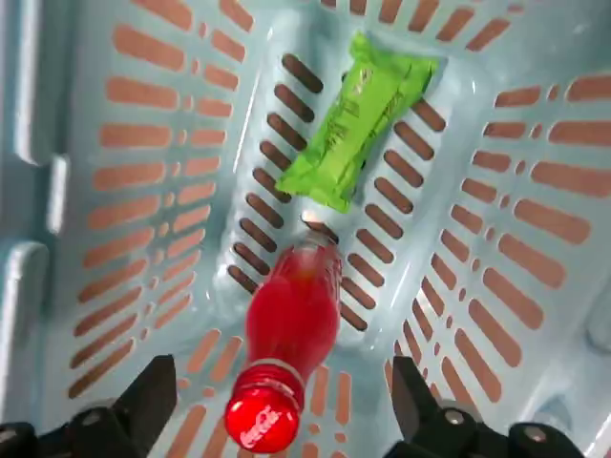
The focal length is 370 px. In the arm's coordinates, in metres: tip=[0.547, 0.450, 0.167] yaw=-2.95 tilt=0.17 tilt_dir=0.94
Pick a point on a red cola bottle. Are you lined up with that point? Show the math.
Red cola bottle: pixel (285, 334)
Spot straight below the gripper: (286, 360)
Gap right in the image ≈ -0.004 m
Gap up in the image ≈ 0.002 m
Image right, in the arm's axes = (cos(yaw), sin(yaw)) = (cos(-2.95), sin(-2.95)) = (-0.982, -0.190)
Image up, in the arm's axes = (-sin(yaw), cos(yaw)) = (0.190, -0.982)
Move = gap right × image right + gap up × image up = -0.004 × (-0.982, -0.190) + 0.002 × (0.190, -0.982) = (0.004, -0.001) m
Goal = tip + move = (0.547, 0.450) + (0.004, -0.001) = (0.551, 0.449) m
Length of the move = √(0.004² + (-0.001)²) = 0.004 m
Lined up (within 0.02 m)? 0.004 < 0.02, so yes
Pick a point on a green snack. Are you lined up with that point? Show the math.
Green snack: pixel (355, 119)
Spot straight below the gripper: (286, 360)
Gap right in the image ≈ 0.027 m
Gap up in the image ≈ 0.103 m
Image right, in the arm's axes = (cos(yaw), sin(yaw)) = (cos(-2.95), sin(-2.95)) = (-0.982, -0.190)
Image up, in the arm's axes = (-sin(yaw), cos(yaw)) = (0.190, -0.982)
Move = gap right × image right + gap up × image up = 0.027 × (-0.982, -0.190) + 0.103 × (0.190, -0.982) = (-0.007, -0.106) m
Goal = tip + move = (0.547, 0.450) + (-0.007, -0.106) = (0.540, 0.344) m
Length of the move = √((-0.007)² + (-0.106)²) = 0.106 m
Lined up (within 0.02 m)? 0.106 ≥ 0.02, so no
